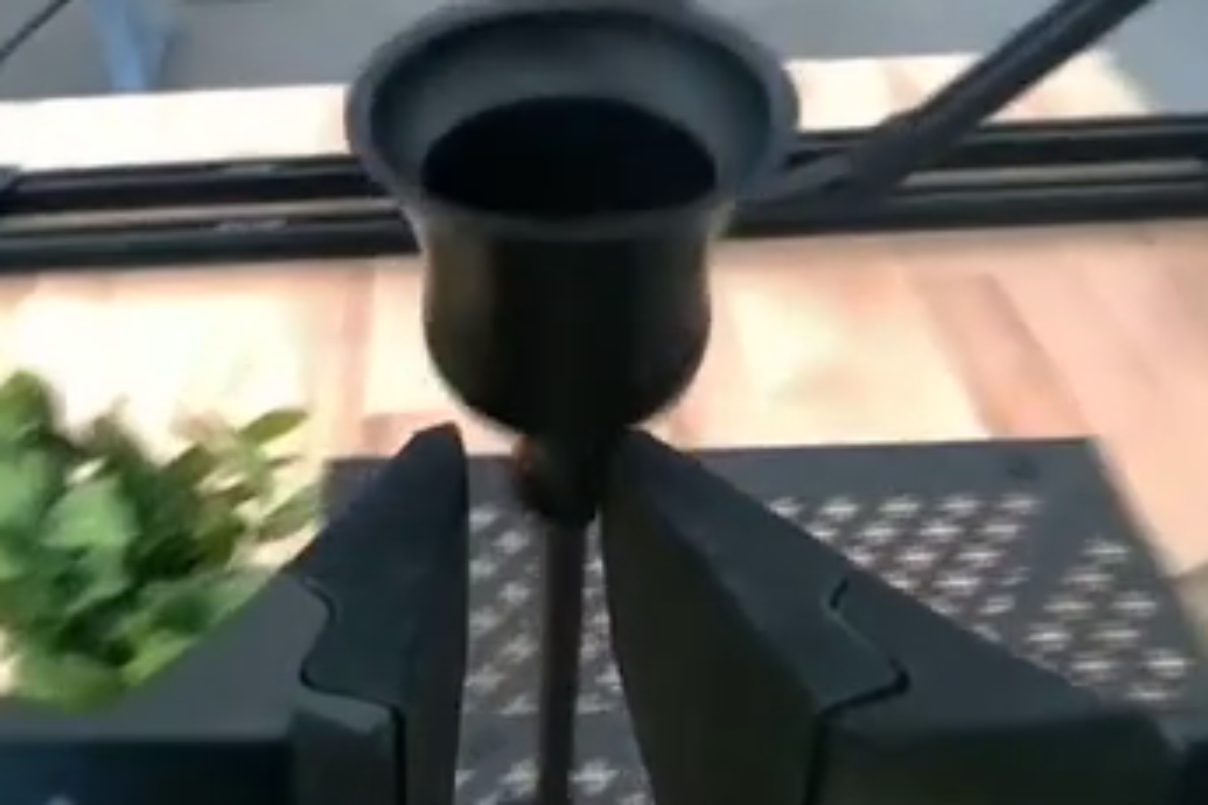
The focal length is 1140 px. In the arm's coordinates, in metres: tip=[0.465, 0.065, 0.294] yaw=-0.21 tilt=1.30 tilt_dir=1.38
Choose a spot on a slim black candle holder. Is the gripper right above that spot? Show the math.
Slim black candle holder: at (572, 250)
Where the gripper would land: (541, 488)
Error right in the picture ≈ 0.002 m
Error up in the picture ≈ -0.005 m, ignoring height (the point only appears above the landing spot because of the viewpoint)
Picture right, in the arm's axes = (cos(yaw), sin(yaw)) = (cos(-0.21), sin(-0.21)) = (0.978, -0.208)
Picture up, in the arm's axes = (-sin(yaw), cos(yaw)) = (0.208, 0.978)
Move = error right × picture right + error up × picture up = 0.002 × (0.978, -0.208) + (-0.005) × (0.208, 0.978) = (0.001, -0.005) m
Goal = tip + move = (0.465, 0.065) + (0.001, -0.005) = (0.466, 0.060) m
Distance to move = √(0.001² + (-0.005)²) = 0.005 m
Lined up (within 0.02 m)? 0.005 < 0.02, so yes
